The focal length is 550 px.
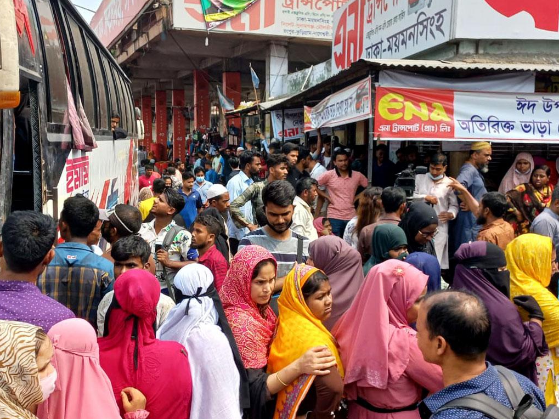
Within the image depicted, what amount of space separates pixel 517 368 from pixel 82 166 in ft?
13.6

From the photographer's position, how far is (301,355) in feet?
7.80

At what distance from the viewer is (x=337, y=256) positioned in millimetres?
3143

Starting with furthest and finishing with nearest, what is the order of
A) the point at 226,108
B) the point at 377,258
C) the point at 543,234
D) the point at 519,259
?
the point at 226,108 > the point at 543,234 > the point at 377,258 > the point at 519,259

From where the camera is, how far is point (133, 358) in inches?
82.0

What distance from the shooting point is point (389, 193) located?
14.5 ft

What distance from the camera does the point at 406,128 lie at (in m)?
6.84

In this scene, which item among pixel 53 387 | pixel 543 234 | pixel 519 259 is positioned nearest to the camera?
pixel 53 387

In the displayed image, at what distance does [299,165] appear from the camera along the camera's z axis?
31.4ft

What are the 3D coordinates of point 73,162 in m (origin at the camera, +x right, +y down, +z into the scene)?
(-1.80, -0.41, 4.89)

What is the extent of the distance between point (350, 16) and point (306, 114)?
175 inches

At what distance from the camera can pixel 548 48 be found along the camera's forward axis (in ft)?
29.6

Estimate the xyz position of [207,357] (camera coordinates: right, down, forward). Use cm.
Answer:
(-29, 60, 221)

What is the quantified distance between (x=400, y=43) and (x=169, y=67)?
17.0 meters

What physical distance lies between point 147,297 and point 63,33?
4.56 metres

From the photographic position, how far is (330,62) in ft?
48.0

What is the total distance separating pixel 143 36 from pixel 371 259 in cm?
1859

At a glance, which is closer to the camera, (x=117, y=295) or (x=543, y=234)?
(x=117, y=295)

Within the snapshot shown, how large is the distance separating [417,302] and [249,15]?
17.4 meters

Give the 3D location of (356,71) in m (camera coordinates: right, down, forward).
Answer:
(1.04, -1.85, 7.55)

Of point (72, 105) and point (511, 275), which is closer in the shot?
point (511, 275)

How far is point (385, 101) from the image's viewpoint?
6823mm

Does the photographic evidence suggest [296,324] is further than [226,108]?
No
